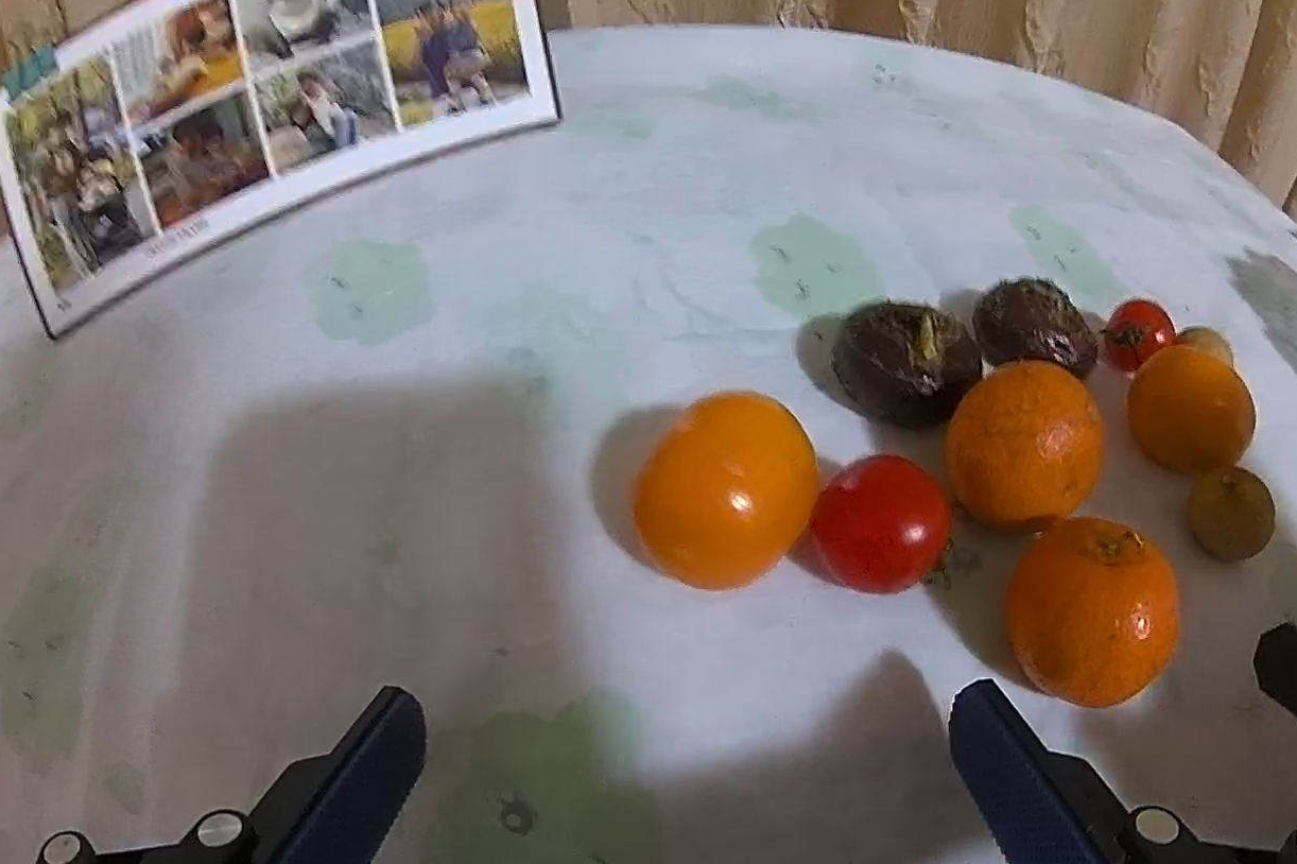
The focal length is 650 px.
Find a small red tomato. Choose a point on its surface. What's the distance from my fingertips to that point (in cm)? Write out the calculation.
Where the fingertips would meet: at (684, 674), depth ≈ 13.1 cm
Small red tomato: at (883, 518), depth ≈ 12.0 cm
Ahead = object depth - fingertip depth = 12.0 - 13.1 = -1.1 cm
Right of the fingertips ≈ 3.8 cm
Down from the fingertips ≈ -3.2 cm
Straight-line distance = √(ahead² + right² + down²) = √((-1.1)² + 3.8² + (-3.2)²) = 5.1 cm
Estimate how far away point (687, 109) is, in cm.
29.4
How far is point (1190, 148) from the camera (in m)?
0.380
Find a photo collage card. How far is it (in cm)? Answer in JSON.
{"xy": [359, 44], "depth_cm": 21.7}
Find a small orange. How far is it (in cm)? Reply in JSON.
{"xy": [1090, 600], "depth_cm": 10.0}
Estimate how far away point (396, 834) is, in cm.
10.0
